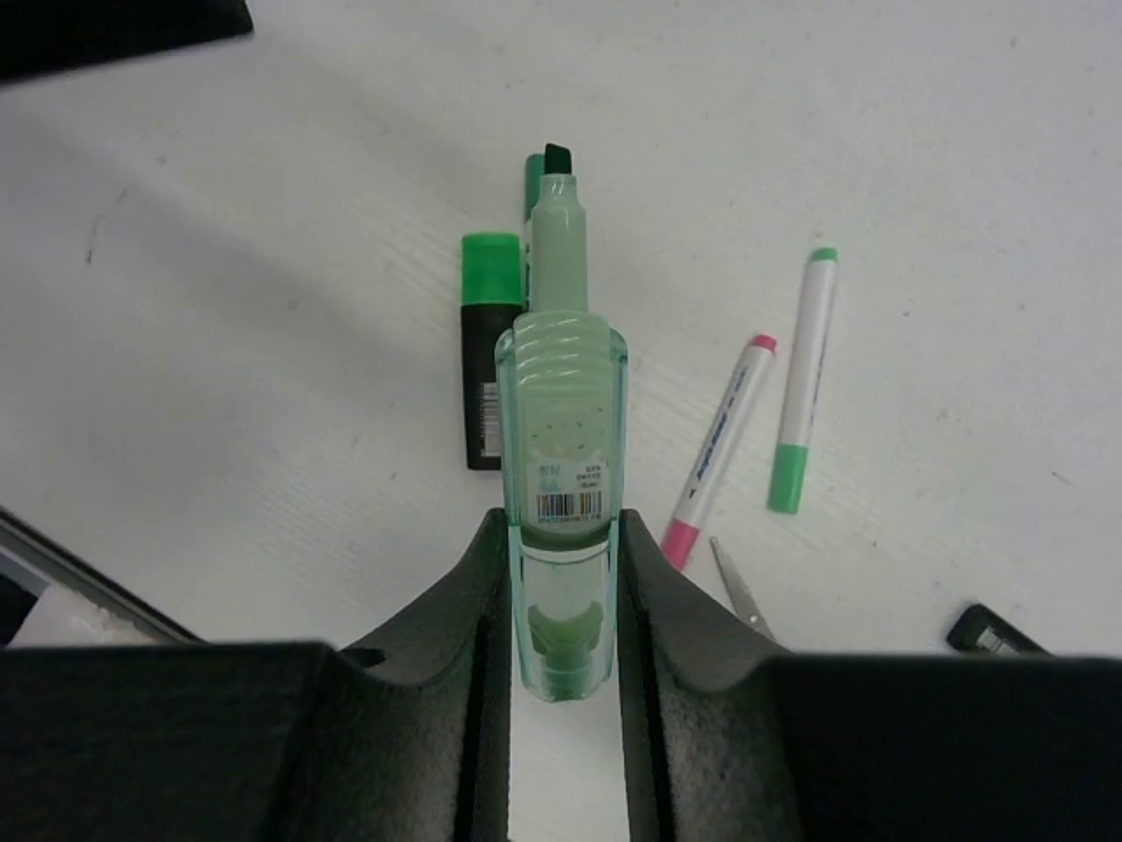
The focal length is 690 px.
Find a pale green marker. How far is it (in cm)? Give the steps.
Location: (819, 279)
Edges: (782, 511), (825, 247)
Apparent size = sqrt((825 - 782)^2 + (511 - 247)^2) = 267 px
Physical size: about 12.2 cm
Distance = focal length * physical size / apparent size = 690 * 12.2 / 267 = 31.5 cm
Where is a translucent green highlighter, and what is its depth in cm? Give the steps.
Location: (563, 358)
Edges: (502, 423), (624, 423)
Apparent size = 624 - 502 = 122 px
Physical size: about 2.6 cm
Distance = focal length * physical size / apparent size = 690 * 2.6 / 122 = 14.7 cm
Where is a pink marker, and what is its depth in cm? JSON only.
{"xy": [754, 363], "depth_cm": 31.2}
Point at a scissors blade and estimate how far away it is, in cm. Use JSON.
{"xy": [733, 579], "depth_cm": 31.1}
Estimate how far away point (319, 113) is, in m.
0.321
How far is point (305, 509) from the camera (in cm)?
31.0
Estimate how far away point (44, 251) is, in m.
0.314
